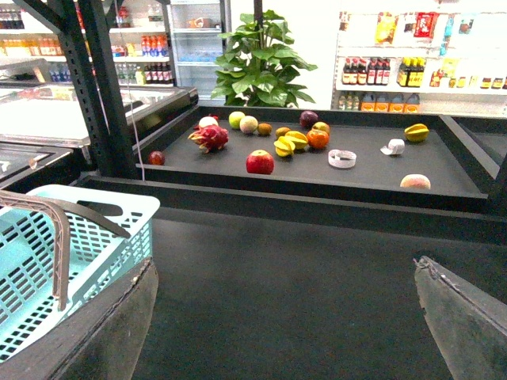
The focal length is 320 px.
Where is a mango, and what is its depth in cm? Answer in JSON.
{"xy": [416, 180], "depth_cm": 87.6}
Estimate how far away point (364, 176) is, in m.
1.01
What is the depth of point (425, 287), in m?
0.10
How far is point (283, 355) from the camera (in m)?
0.51
